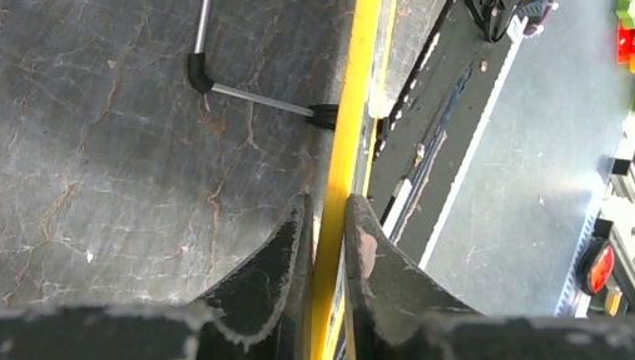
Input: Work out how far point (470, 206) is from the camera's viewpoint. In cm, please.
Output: 57.0 cm
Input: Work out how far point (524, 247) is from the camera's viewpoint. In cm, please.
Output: 67.1 cm
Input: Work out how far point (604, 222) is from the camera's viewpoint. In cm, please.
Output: 82.7 cm
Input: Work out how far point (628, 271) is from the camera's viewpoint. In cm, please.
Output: 88.0 cm
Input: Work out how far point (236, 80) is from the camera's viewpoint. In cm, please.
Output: 35.1 cm
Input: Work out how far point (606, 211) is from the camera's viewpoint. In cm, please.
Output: 83.7 cm
